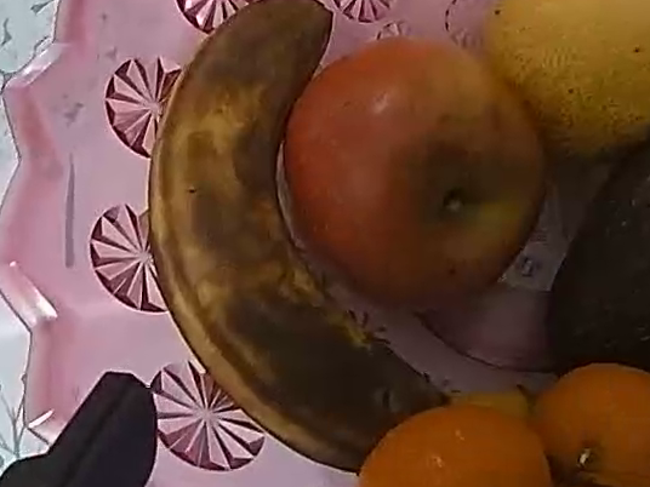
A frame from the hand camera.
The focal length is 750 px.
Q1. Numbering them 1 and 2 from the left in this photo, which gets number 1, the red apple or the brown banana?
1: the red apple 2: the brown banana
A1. 2

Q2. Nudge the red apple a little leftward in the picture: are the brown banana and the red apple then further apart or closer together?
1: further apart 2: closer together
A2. 2

